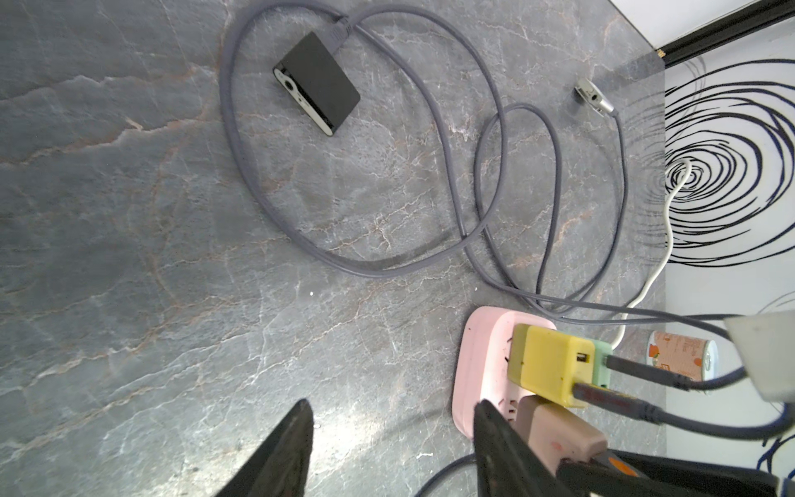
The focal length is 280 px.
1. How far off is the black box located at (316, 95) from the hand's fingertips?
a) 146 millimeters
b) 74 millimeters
a) 146 millimeters
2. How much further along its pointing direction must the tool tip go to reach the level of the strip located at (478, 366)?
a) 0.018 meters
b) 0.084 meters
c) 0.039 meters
b) 0.084 meters
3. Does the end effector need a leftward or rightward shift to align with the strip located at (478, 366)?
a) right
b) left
a) right
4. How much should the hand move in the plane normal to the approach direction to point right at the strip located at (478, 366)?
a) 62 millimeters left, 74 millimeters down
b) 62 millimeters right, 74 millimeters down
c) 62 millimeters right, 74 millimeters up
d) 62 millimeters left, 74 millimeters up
b) 62 millimeters right, 74 millimeters down
